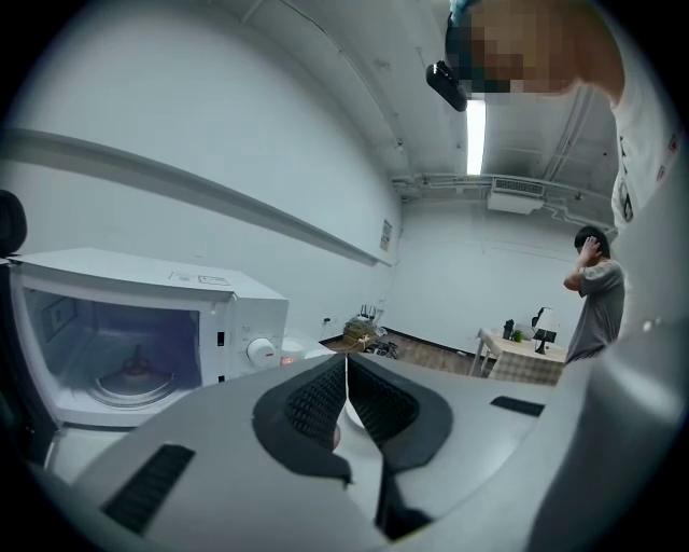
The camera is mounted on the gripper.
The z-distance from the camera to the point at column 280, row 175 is 1.15 meters.
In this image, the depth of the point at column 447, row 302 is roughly 2.74 meters.
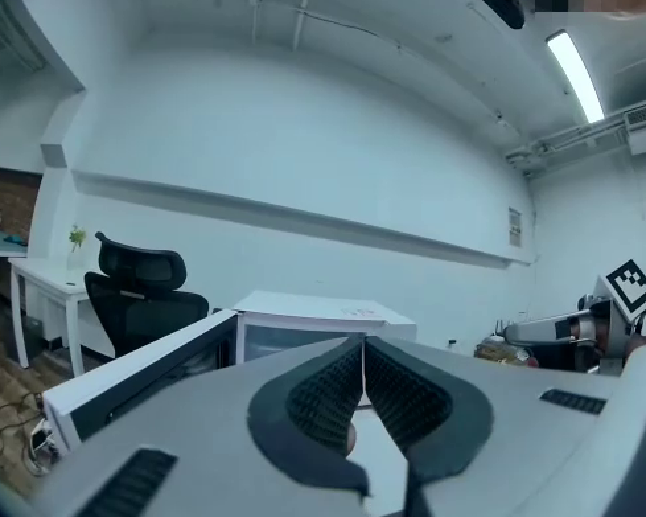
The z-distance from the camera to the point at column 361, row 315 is 0.50 meters.
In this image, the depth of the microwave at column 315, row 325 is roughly 0.44 meters.
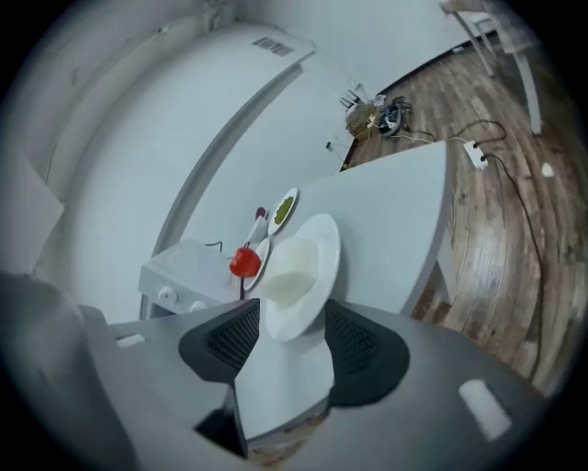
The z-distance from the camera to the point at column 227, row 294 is 0.32 meters.
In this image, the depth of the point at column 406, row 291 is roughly 0.08 meters.
